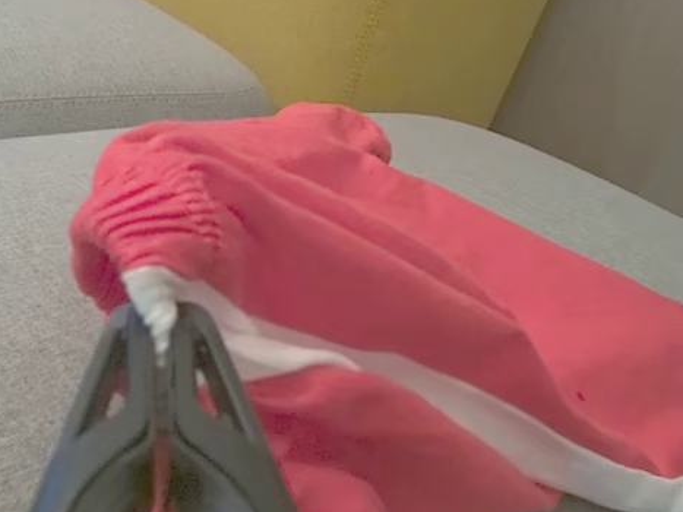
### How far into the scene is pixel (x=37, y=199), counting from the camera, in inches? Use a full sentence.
The estimated depth of pixel (x=37, y=199) from the camera is 11.9 in.

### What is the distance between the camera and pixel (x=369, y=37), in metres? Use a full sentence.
Pixel (x=369, y=37) lies at roughly 0.741 m from the camera.

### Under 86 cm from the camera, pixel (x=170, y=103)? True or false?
True

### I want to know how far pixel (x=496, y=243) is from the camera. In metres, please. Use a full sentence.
The distance between the lens and pixel (x=496, y=243) is 0.311 m.

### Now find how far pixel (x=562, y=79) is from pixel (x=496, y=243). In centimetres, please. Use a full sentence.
Measured point to point, pixel (x=496, y=243) and pixel (x=562, y=79) are 68.1 cm apart.

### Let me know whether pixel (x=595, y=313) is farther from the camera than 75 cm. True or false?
False

